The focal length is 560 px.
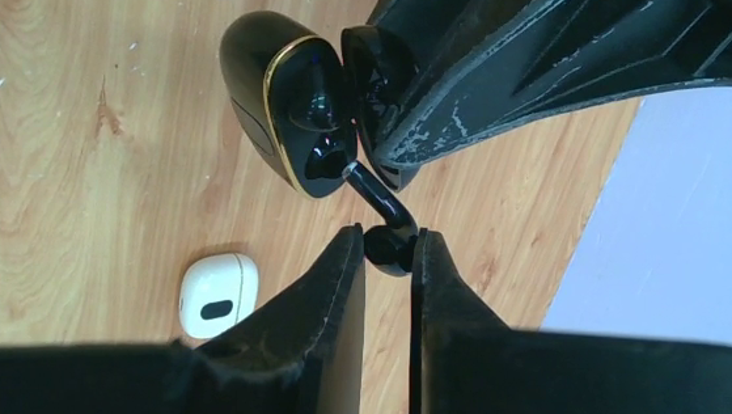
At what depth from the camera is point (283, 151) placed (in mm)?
146

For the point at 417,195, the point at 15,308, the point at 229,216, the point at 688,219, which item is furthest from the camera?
the point at 688,219

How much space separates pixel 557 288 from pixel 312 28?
1.542 feet

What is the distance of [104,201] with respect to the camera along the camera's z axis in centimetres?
29.1

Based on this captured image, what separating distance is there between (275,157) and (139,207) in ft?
0.585

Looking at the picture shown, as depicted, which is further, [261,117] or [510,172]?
[510,172]

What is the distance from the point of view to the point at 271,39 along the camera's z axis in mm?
131

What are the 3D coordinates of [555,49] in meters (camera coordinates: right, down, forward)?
(0.044, -0.036, 0.125)

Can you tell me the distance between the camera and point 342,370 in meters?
0.097

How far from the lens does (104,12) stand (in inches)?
9.76

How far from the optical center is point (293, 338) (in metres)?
0.080

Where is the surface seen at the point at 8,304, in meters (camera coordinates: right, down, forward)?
(-0.176, 0.048, 0.291)

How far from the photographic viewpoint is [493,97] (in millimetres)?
132

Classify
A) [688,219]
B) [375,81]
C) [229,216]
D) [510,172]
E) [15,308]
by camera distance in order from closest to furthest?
[375,81] < [15,308] < [229,216] < [510,172] < [688,219]

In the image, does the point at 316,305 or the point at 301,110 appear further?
the point at 301,110

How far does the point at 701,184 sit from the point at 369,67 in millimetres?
509

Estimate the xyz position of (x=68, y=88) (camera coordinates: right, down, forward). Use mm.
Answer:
(-132, -53, 255)

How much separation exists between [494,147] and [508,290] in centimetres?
19.4

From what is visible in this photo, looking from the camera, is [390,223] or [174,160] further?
[174,160]

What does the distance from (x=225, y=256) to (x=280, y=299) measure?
0.251 m

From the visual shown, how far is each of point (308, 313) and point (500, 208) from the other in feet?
1.422

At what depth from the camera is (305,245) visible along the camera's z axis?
1.269ft

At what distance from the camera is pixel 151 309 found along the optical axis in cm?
34.1
